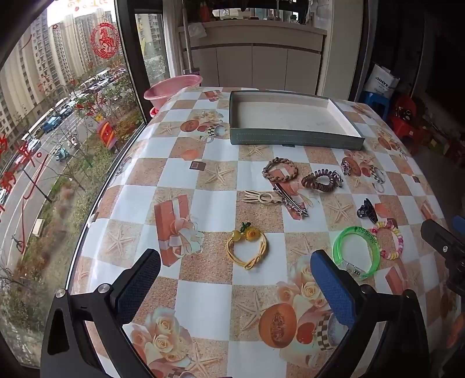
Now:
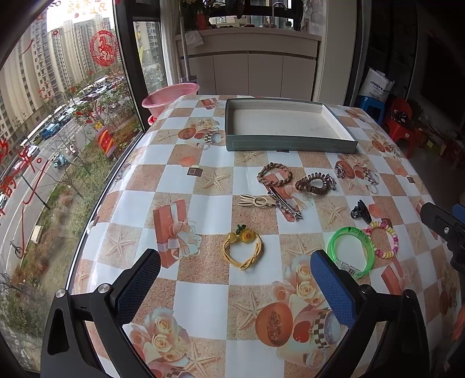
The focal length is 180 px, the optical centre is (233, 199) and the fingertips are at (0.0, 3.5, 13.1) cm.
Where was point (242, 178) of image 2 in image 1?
[246, 173]
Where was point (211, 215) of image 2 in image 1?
[215, 212]
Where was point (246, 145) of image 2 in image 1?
[251, 139]
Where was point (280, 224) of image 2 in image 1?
[286, 221]
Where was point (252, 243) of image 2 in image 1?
[257, 241]
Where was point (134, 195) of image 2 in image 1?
[135, 189]
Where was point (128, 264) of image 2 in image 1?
[128, 263]
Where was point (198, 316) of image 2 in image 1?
[201, 317]
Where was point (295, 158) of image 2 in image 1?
[301, 153]
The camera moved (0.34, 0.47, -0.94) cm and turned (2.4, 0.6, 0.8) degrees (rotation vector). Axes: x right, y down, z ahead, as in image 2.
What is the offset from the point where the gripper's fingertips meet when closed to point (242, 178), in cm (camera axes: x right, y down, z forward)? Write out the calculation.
Same point in image 1: (246, 173)
Lens distortion: small
With the camera's turn undone = (246, 173) rotated by (-2.4, -0.6, -0.8) degrees = (244, 181)
Parallax in y = 181 - 178 = 3 px, too small to triangulate
Depth by eye ≈ 29.7 cm
Right of the camera ≈ 1.4 cm
Down from the camera ≈ -3.3 cm
Offset = (right, down, depth) - fingertips = (1.4, -3.3, 29.7) - (0.0, 3.5, 13.1) = (1.4, -6.8, 16.6) cm
Between the fingers? no
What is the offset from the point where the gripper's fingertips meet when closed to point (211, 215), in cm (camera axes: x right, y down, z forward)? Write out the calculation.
Same point in image 1: (215, 212)
Lens distortion: small
With the camera's turn undone = (215, 212) rotated by (-2.4, -0.6, -0.8) degrees = (213, 220)
Parallax in y = 220 - 215 = 5 px, too small to triangulate
Depth by eye ≈ 25.4 cm
Right of the camera = (x - centre x) * depth / focal length = (211 - 233) * 25.4 / 180 = -3.1 cm
Down from the camera = (y - centre y) * depth / focal length = (215 - 199) * 25.4 / 180 = 2.3 cm
Offset = (right, down, depth) - fingertips = (-3.1, 2.3, 25.4) - (0.0, 3.5, 13.1) = (-3.1, -1.2, 12.3) cm
Between the fingers? no
